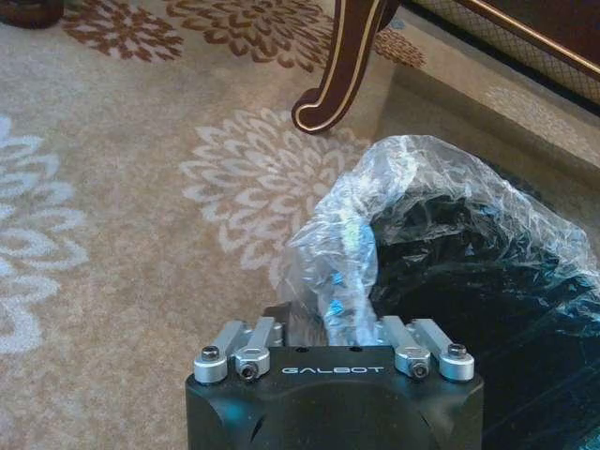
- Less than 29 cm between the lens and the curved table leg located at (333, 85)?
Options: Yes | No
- No
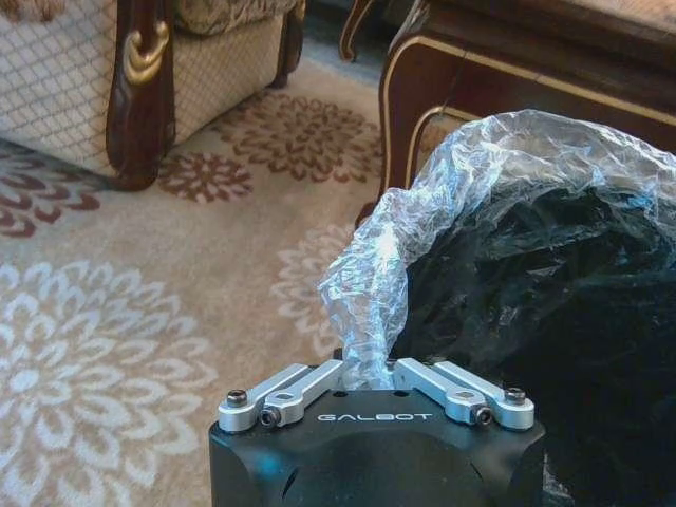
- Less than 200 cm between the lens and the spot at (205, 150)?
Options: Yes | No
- Yes
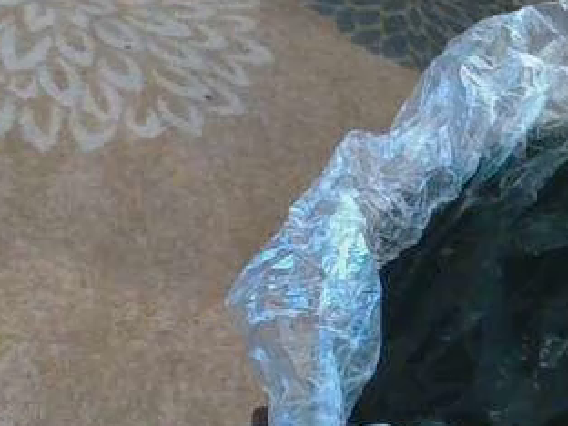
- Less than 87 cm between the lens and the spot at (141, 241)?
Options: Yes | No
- Yes
